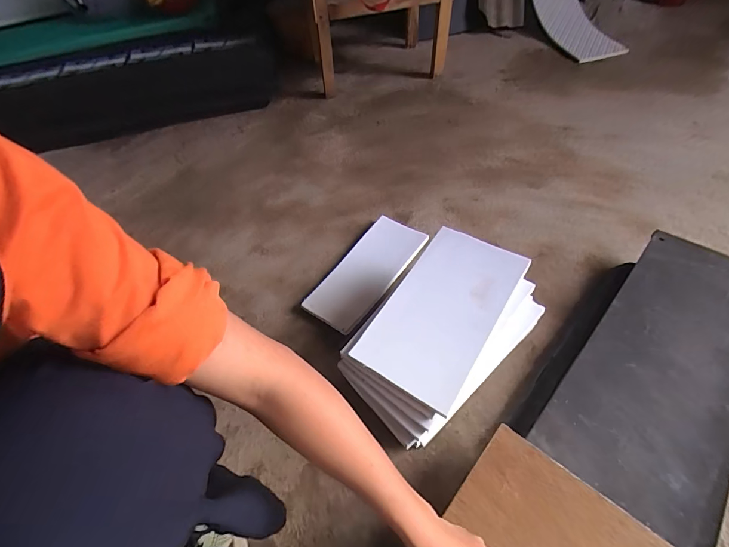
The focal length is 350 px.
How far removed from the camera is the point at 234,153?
3.423 feet

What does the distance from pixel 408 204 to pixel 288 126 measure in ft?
1.69

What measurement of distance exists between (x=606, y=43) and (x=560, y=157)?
768mm

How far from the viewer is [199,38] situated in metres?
1.12

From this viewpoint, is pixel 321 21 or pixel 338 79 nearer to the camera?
pixel 321 21

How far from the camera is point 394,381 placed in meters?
0.46

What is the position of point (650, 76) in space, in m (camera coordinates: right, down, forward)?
(0.955, -0.658, 1.158)

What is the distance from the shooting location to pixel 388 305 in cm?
54.2

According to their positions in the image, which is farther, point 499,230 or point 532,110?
point 532,110

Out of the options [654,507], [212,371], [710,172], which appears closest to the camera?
[212,371]

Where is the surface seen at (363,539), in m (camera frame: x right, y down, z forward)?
(-0.001, 0.352, 0.460)

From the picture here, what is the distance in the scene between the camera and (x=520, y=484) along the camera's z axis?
1.418 ft

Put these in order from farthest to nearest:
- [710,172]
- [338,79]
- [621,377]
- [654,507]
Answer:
[338,79], [710,172], [621,377], [654,507]

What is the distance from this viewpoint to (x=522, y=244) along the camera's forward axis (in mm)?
739

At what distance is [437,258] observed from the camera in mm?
571

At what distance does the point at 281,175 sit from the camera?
3.090 ft

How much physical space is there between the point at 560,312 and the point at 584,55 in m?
1.14

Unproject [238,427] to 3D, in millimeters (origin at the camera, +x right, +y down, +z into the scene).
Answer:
(-201, 246, 554)

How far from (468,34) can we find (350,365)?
59.66 inches

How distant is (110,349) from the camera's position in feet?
0.63

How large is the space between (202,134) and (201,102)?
229mm

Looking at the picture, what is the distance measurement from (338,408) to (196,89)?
1291 millimetres

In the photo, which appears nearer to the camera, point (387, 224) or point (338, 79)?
point (387, 224)
